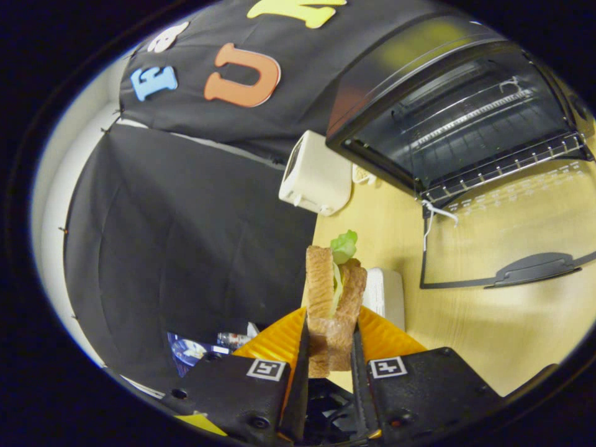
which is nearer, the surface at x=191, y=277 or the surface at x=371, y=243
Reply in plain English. Pretty sure it's the surface at x=371, y=243.
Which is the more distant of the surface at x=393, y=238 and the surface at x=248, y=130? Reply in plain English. The surface at x=248, y=130.
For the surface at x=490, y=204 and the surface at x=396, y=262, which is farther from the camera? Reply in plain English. My answer is the surface at x=396, y=262.
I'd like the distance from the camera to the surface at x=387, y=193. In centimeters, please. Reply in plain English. Somewhere near 39.0 centimetres.
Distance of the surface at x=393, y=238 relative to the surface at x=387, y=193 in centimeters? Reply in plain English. It's about 11.9 centimetres.
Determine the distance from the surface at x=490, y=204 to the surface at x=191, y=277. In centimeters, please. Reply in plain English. Estimated: 96.6 centimetres.
